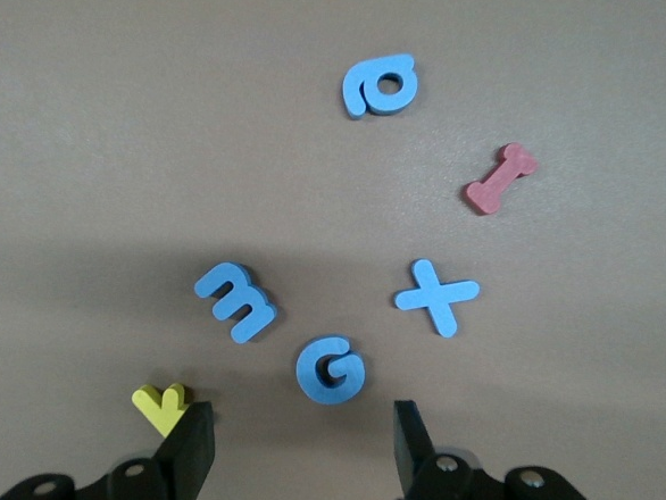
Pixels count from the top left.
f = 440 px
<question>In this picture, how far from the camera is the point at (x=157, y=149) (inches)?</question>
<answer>Around 8.2 inches.</answer>
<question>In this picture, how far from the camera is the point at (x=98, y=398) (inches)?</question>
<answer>Around 8.6 inches.</answer>
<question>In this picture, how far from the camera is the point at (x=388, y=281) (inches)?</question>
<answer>Around 8.0 inches.</answer>
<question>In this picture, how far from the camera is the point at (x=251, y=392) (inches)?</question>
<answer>Around 8.3 inches.</answer>
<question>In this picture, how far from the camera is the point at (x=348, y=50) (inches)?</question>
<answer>Around 7.9 inches.</answer>
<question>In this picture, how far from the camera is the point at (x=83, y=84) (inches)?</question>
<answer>Around 8.2 inches.</answer>
